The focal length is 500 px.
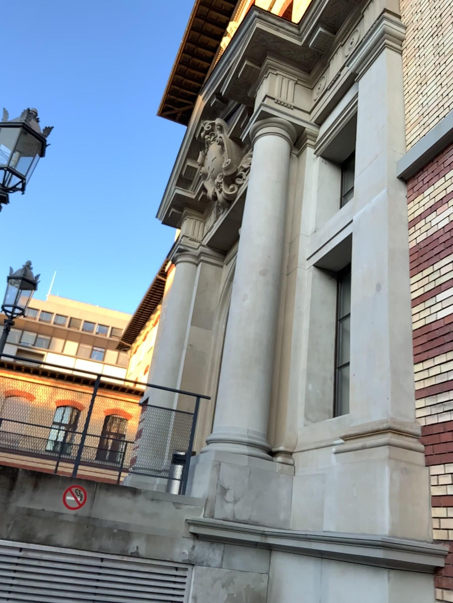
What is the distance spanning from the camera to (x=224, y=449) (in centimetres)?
495

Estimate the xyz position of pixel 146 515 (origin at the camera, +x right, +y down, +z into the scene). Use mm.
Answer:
(-700, 1948, 4438)

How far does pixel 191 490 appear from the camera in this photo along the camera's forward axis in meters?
4.71

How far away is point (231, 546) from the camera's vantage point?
4.61m

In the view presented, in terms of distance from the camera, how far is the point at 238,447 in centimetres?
500

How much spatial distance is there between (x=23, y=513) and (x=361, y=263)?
3600 mm

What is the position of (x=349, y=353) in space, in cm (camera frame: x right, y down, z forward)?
(111, 52, 451)

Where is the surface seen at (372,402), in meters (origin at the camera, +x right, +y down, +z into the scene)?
(1.15, 0.84, 3.94)

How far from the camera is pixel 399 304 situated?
4172 mm

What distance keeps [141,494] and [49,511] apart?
777mm

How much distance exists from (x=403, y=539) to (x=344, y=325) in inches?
78.3

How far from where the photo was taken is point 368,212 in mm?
4793

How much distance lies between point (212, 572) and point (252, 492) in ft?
2.58

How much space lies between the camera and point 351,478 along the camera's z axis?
374cm

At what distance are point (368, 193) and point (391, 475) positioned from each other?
8.79 feet

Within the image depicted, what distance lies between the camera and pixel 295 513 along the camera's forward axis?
4570mm

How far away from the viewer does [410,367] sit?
3959 mm
